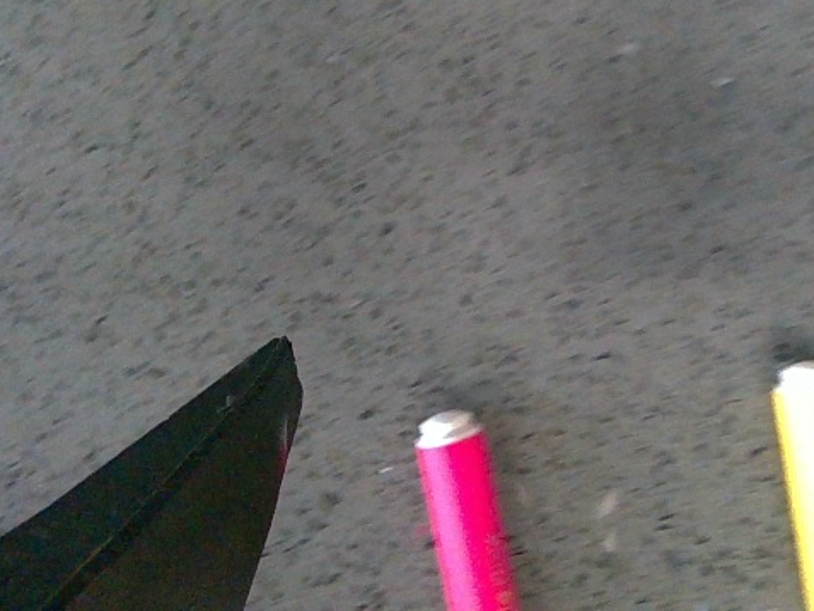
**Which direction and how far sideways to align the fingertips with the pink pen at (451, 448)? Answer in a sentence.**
With respect to the gripper tips, the lateral displacement of the pink pen at (451, 448) is 2.1 cm to the left.

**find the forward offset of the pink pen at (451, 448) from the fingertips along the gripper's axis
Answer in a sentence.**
The forward offset of the pink pen at (451, 448) from the gripper's fingertips along the gripper's axis is 2.7 cm.

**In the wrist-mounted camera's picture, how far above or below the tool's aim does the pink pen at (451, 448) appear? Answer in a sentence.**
In the gripper frame, the vertical correction needed to align with the pink pen at (451, 448) is 5.0 cm down.

